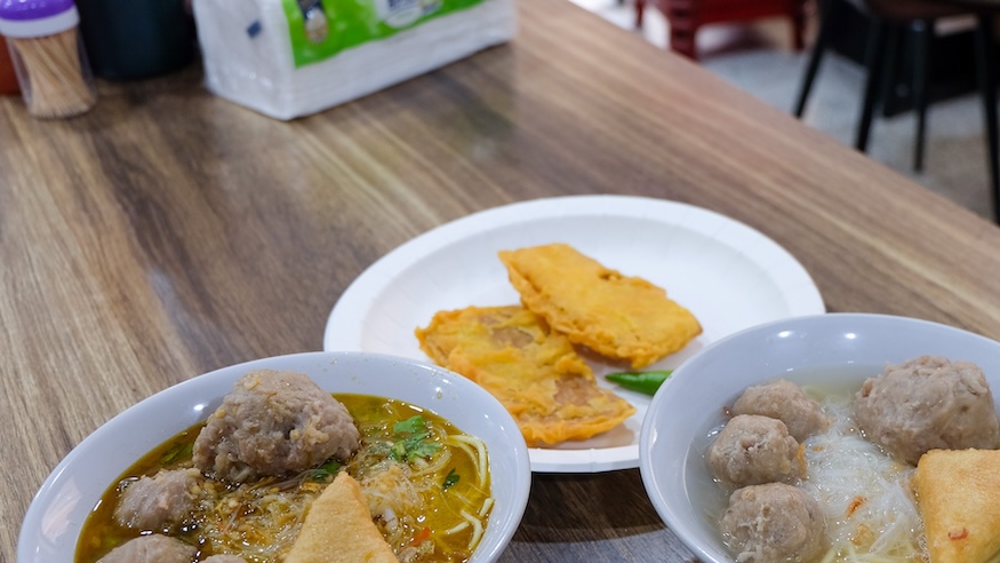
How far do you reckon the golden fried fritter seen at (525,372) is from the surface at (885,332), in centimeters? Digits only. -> 15.6
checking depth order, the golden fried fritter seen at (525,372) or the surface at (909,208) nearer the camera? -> golden fried fritter seen at (525,372)
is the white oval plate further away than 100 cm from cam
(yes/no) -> no
